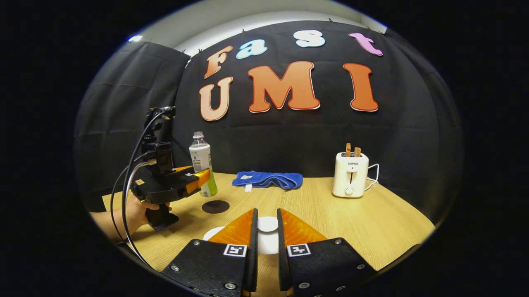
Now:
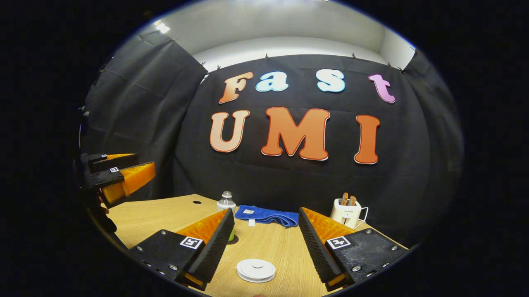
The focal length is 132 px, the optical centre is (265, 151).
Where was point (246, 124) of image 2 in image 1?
[231, 89]
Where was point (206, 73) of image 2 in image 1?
[189, 58]
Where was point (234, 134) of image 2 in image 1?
[222, 100]
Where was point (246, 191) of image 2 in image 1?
[243, 155]
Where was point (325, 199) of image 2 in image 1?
[327, 155]
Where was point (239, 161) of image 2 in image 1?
[231, 125]
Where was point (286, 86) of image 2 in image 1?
[265, 49]
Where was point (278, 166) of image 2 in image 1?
[269, 122]
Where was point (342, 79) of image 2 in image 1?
[321, 36]
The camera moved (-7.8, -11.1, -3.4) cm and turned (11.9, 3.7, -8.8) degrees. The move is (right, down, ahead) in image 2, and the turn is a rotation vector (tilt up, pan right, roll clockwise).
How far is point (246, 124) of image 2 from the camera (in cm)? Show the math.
Match in image 1: (231, 89)
Lens distortion: too large to triangulate
Estimated depth ≈ 80.2 cm
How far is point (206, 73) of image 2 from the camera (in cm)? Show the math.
Match in image 1: (189, 58)
Lens distortion: too large to triangulate
Estimated depth ≈ 121.8 cm
